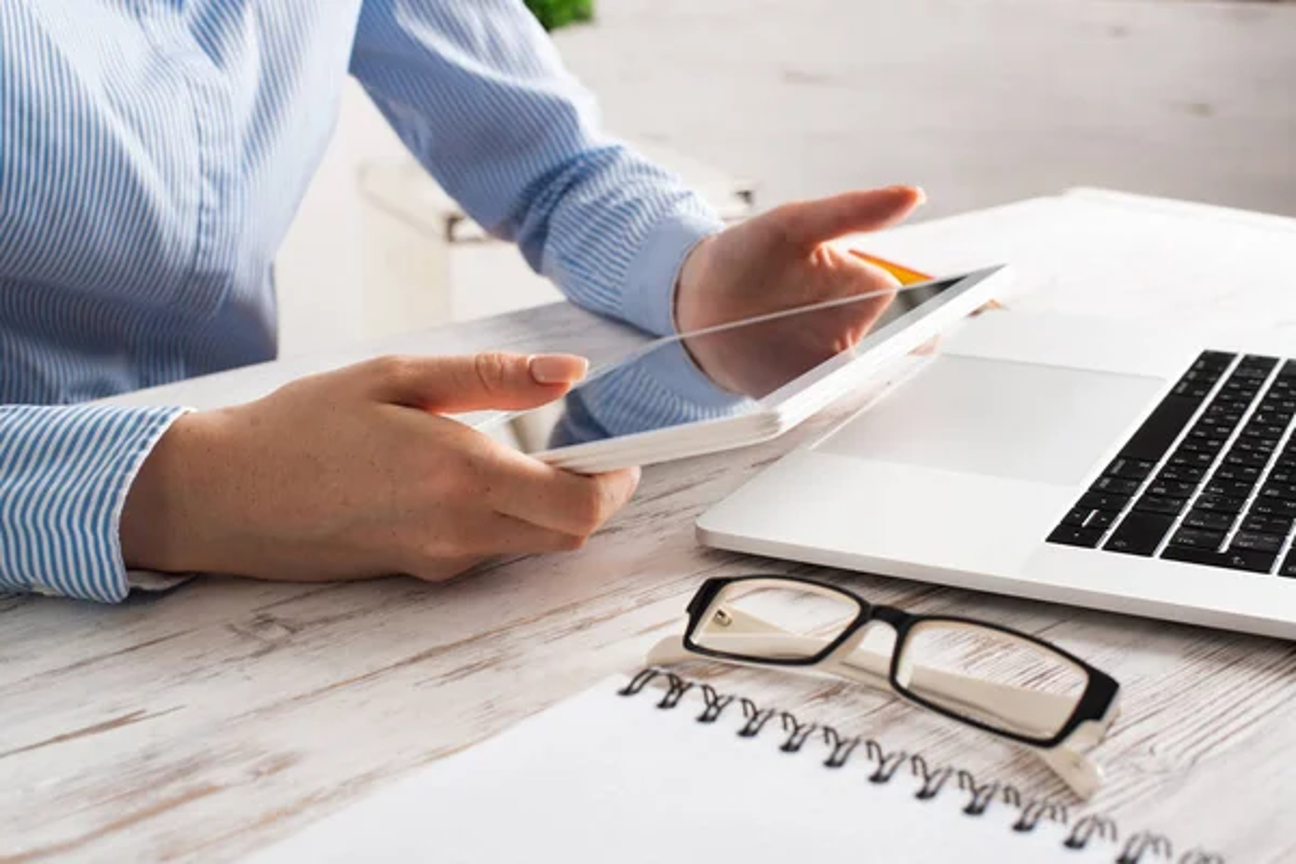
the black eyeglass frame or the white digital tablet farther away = white digital tablet
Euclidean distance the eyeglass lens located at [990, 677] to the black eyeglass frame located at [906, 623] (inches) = 1.8
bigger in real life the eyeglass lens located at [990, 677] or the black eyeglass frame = black eyeglass frame
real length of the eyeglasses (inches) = 5.3
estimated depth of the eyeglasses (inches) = 29.2
